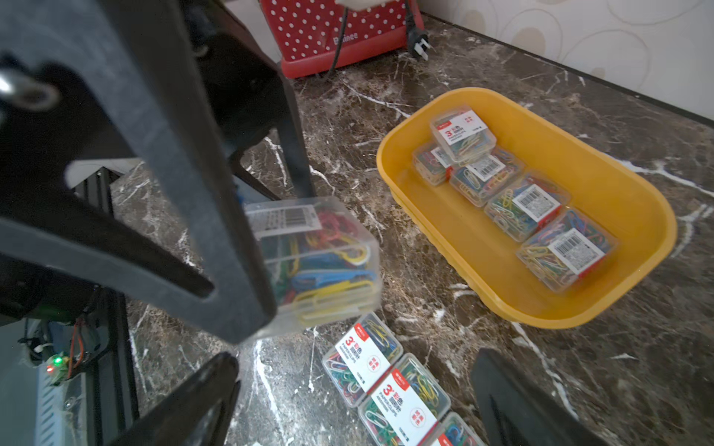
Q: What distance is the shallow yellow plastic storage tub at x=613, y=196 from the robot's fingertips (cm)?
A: about 28 cm
